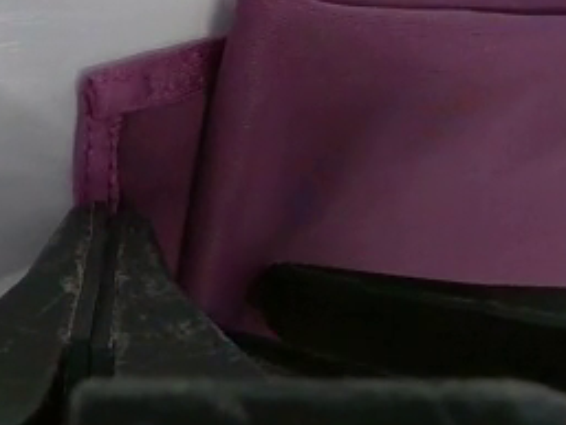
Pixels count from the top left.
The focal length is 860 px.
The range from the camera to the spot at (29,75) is 0.129 m.
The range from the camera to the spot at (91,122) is 0.139 m.
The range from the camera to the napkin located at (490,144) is 0.213 m.
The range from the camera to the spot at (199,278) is 0.169 m.
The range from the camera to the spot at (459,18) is 0.183 m.
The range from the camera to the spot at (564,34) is 0.210 m.
